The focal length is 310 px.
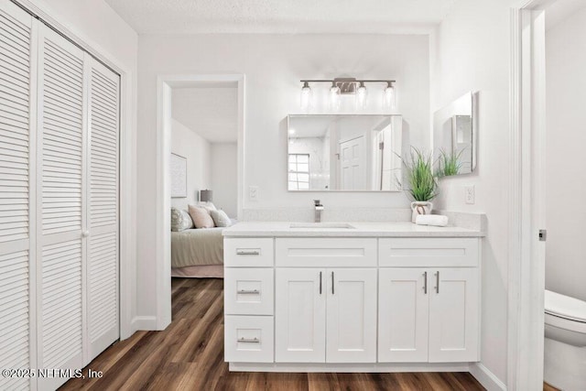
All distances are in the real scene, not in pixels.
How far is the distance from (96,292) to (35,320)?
51cm

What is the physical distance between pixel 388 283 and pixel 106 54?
2381 mm

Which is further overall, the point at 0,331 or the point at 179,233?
the point at 179,233

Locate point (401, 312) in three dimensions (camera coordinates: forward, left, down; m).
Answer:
(1.85, -0.64, 0.70)

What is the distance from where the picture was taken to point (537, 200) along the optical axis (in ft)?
5.10

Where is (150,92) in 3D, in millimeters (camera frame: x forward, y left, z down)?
(2514, 1151, -829)

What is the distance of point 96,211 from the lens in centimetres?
207

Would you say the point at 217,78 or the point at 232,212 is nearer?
the point at 217,78

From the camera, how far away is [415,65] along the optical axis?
99.5 inches

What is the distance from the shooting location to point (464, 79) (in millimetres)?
2043

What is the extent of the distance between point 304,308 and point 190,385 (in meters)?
0.78

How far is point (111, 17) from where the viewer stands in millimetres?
2197

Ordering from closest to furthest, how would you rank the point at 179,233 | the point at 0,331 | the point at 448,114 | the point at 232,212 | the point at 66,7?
1. the point at 0,331
2. the point at 66,7
3. the point at 448,114
4. the point at 179,233
5. the point at 232,212

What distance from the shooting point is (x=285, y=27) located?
2.43 m

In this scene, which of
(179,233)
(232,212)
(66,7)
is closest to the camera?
(66,7)

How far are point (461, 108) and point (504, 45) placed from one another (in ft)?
1.43

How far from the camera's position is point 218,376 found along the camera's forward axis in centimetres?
187

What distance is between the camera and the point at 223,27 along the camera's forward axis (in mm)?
2438

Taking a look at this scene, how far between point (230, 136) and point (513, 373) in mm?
6244

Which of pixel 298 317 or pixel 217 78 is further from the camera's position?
pixel 217 78

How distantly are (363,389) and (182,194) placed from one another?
464cm

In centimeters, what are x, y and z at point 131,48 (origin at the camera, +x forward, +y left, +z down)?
(245, 127, -115)

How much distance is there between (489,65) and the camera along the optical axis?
5.86 ft
